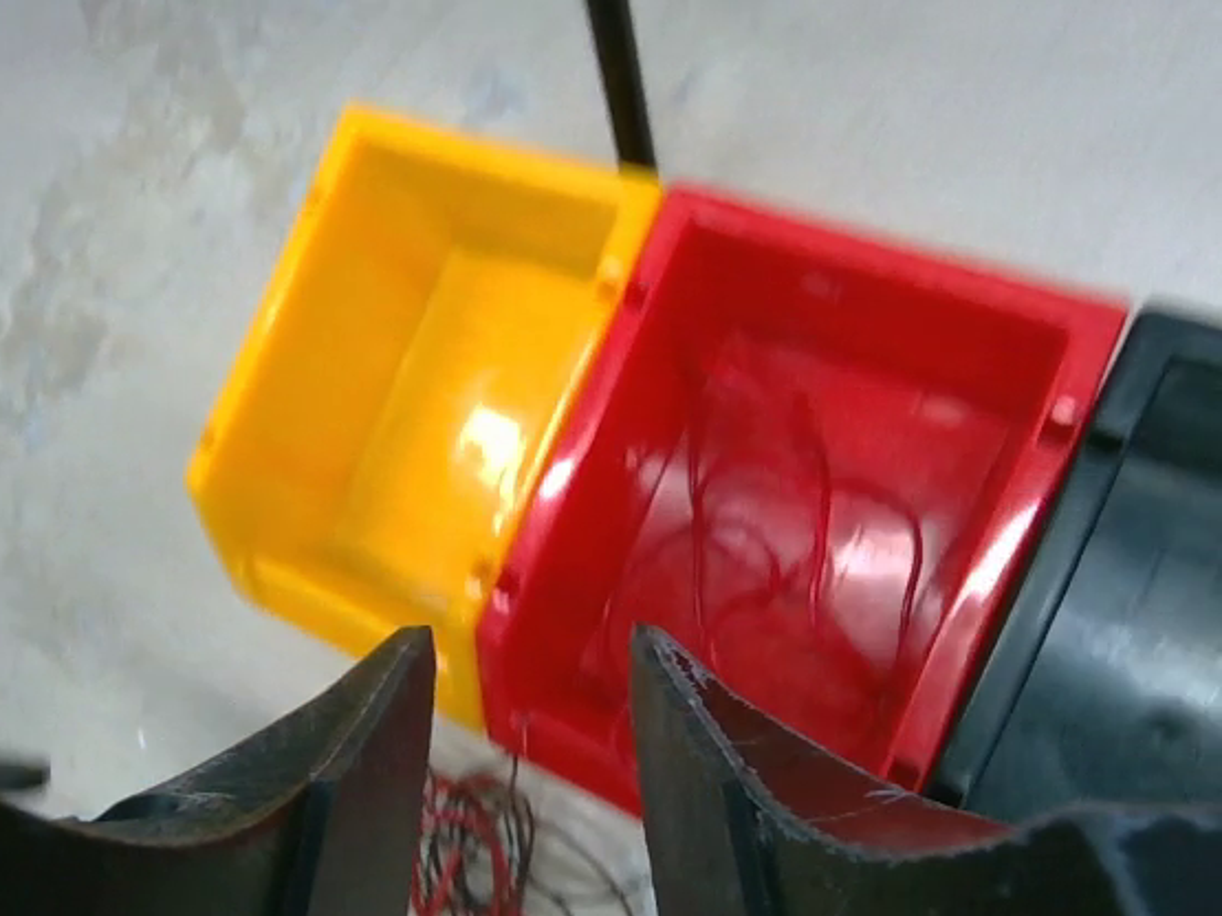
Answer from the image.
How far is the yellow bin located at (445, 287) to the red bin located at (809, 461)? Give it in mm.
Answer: 162 millimeters
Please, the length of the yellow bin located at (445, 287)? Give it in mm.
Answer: 178 millimeters
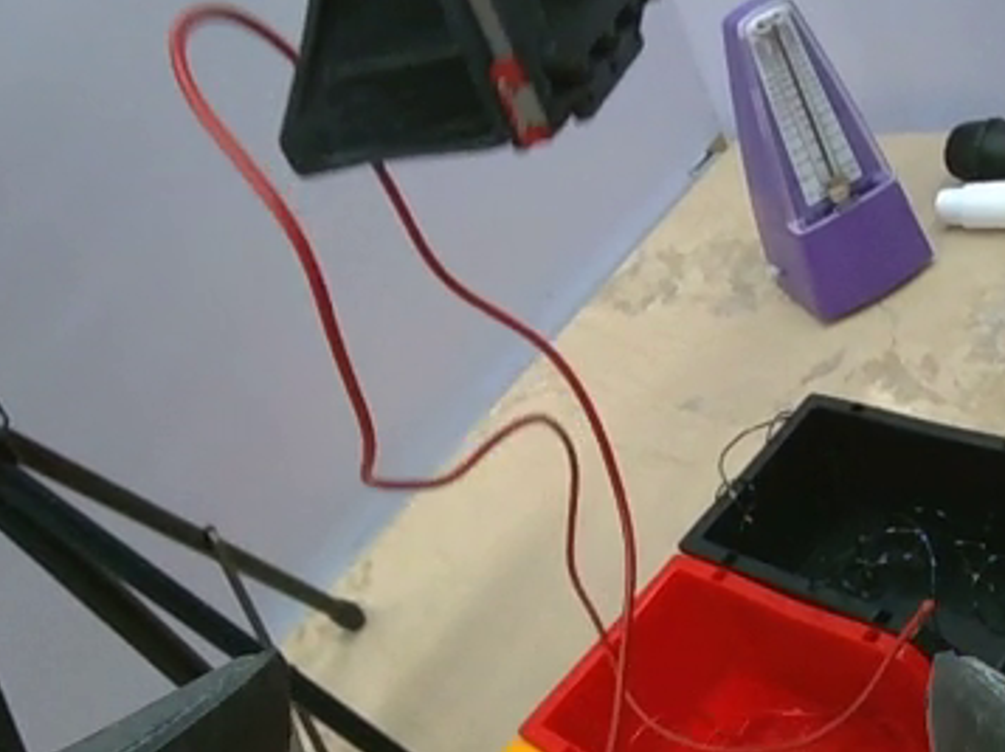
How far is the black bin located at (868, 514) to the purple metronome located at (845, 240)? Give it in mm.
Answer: 218 millimeters
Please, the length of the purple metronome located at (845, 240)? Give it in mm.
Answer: 209 millimeters
